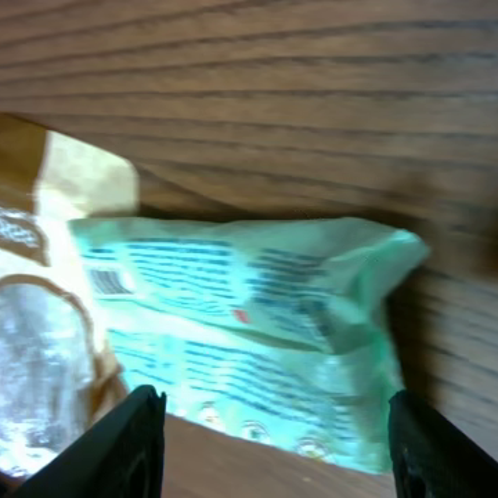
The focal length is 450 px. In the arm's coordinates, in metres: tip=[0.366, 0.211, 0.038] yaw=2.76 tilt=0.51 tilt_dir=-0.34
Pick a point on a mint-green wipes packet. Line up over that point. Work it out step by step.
Mint-green wipes packet: pixel (241, 303)
Where the gripper would land: (334, 348)
Gap right in the image ≈ -0.028 m
Gap up in the image ≈ 0.004 m
Image right, in the arm's axes = (cos(yaw), sin(yaw)) = (cos(2.76), sin(2.76)) = (-0.928, 0.372)
Image up, in the arm's axes = (-sin(yaw), cos(yaw)) = (-0.372, -0.928)
Move = gap right · image right + gap up · image up = -0.028 · (-0.928, 0.372) + 0.004 · (-0.372, -0.928) = (0.024, -0.014) m
Goal = tip + move = (0.366, 0.211) + (0.024, -0.014) = (0.390, 0.197) m
Distance to move = √(0.024² + (-0.014)²) = 0.028 m
Already lined up (within 0.02 m)? 0.028 ≥ 0.02, so no
